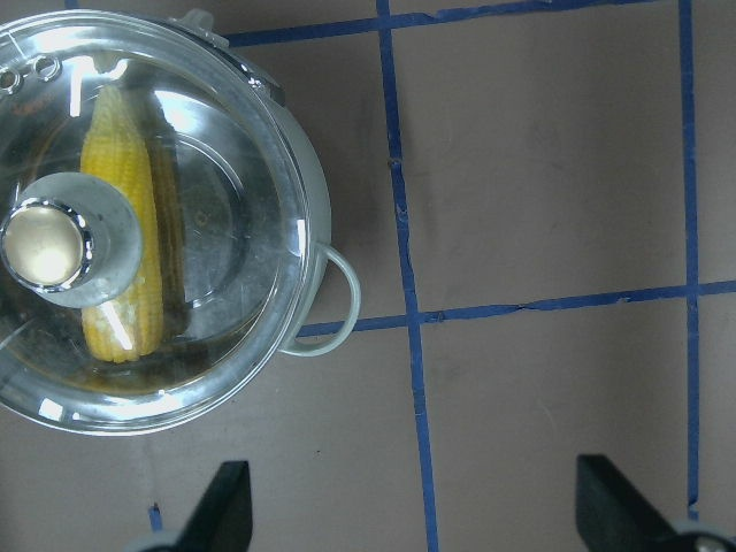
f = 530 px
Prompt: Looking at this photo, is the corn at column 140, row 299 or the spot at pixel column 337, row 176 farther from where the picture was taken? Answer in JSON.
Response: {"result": "spot at pixel column 337, row 176"}

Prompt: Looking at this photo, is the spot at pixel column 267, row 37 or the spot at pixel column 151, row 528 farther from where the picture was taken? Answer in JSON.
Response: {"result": "spot at pixel column 151, row 528"}

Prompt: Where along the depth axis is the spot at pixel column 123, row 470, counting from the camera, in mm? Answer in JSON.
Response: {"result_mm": 470}

